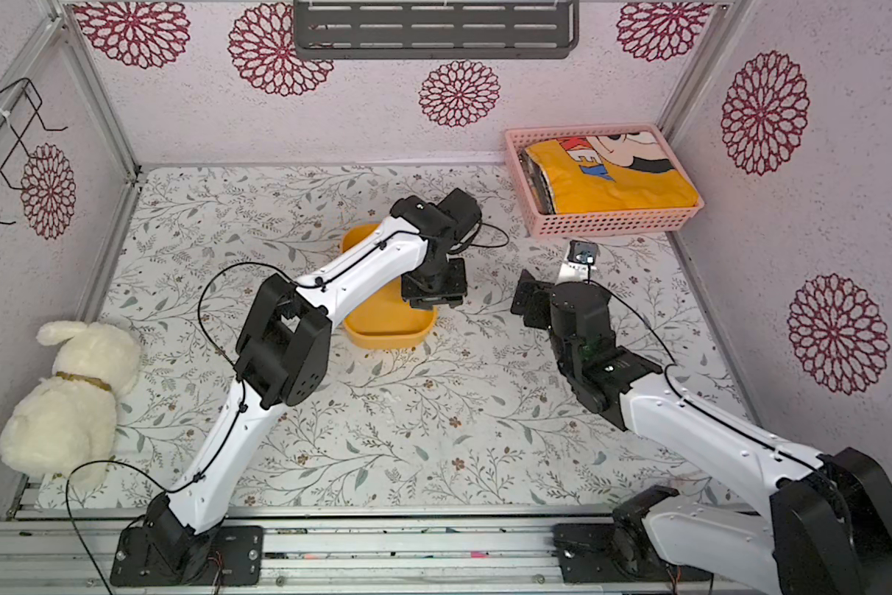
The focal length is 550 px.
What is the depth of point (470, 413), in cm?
88.6
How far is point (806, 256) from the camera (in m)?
0.851
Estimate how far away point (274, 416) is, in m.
0.635
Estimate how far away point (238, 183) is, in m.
1.218
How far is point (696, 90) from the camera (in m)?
1.095
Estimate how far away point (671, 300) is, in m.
1.026
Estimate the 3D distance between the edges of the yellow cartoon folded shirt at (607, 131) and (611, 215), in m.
0.221
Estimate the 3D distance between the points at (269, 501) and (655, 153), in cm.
100.5
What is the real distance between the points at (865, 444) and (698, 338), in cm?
26.0
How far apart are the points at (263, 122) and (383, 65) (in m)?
0.295
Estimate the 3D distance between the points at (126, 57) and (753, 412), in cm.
130.7
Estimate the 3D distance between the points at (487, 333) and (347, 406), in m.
0.281
